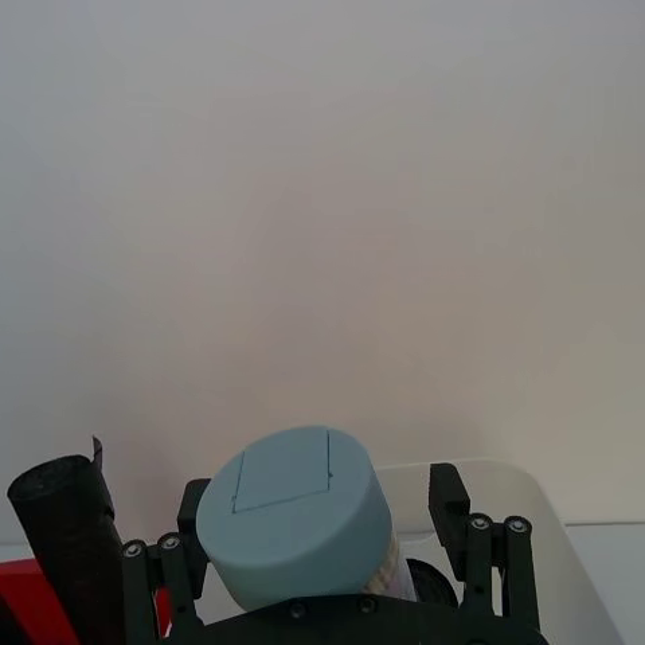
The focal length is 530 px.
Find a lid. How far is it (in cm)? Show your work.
Pixel: (300, 518)
Edge pixels: (208, 558), (387, 503)
Apparent span = √((387 − 208)² + (558 − 503)²) = 187 px
Real span ≈ 4.5 cm
Depth = focal length × real span ÷ apparent span = 530 × 4.5 ÷ 187 = 12.8 cm
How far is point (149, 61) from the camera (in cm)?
31.4
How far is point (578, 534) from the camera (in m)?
0.400
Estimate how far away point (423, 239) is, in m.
0.335
